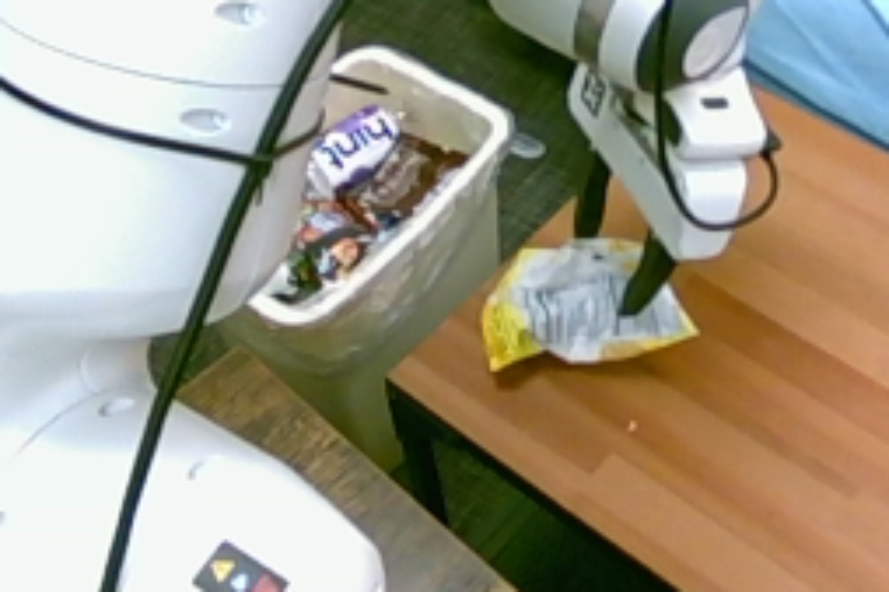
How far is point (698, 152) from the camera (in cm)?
90.7
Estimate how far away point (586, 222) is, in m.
1.085
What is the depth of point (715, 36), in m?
0.843
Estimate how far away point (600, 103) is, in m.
1.040
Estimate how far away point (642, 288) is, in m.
1.016
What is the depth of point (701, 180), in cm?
91.6
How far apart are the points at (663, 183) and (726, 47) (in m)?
0.134
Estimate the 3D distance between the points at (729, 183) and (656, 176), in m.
0.063
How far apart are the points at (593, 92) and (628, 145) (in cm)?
6.7
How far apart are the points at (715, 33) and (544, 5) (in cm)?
10.8
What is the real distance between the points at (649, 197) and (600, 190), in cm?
10.0
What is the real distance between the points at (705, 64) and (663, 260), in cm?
20.1
